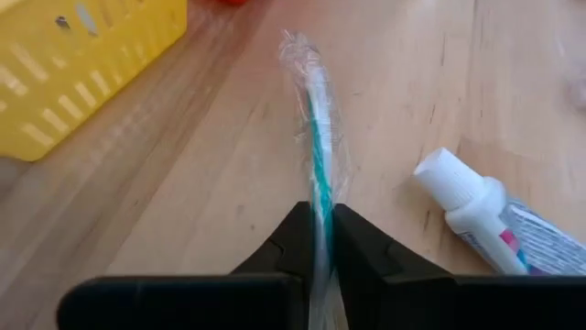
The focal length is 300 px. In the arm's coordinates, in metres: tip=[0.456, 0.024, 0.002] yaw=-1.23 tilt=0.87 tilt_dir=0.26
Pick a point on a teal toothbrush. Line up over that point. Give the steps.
Teal toothbrush: pixel (316, 137)
Going straight down, the gripper lands at: (320, 223)
Offset right in the image ≈ -0.003 m
Offset up in the image ≈ 0.031 m
Image right, in the arm's axes = (cos(yaw), sin(yaw)) = (cos(-1.23), sin(-1.23)) = (0.334, -0.942)
Image up, in the arm's axes = (-sin(yaw), cos(yaw)) = (0.942, 0.334)
Move = offset right · image right + offset up · image up = -0.003 · (0.334, -0.942) + 0.031 · (0.942, 0.334) = (0.028, 0.013) m
New position = tip + move = (0.456, 0.024) + (0.028, 0.013) = (0.484, 0.037) m
Length of the move = √(0.028² + 0.013²) = 0.031 m
Lined up before moving (within 0.02 m)? 0.031 ≥ 0.02, so no
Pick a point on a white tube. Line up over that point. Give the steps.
White tube: pixel (485, 214)
Going straight down, the gripper lands at: (320, 223)
Offset right in the image ≈ 0.051 m
Offset up in the image ≈ -0.003 m
Image right, in the arm's axes = (cos(yaw), sin(yaw)) = (cos(-1.23), sin(-1.23)) = (0.334, -0.942)
Image up, in the arm's axes = (-sin(yaw), cos(yaw)) = (0.942, 0.334)
Move = offset right · image right + offset up · image up = 0.051 · (0.334, -0.942) + (-0.003) · (0.942, 0.334) = (0.014, -0.049) m
New position = tip + move = (0.456, 0.024) + (0.014, -0.049) = (0.470, -0.025) m
Length of the move = √(0.014² + (-0.049)²) = 0.051 m
Lined up before moving (within 0.02 m)? 0.051 ≥ 0.02, so no
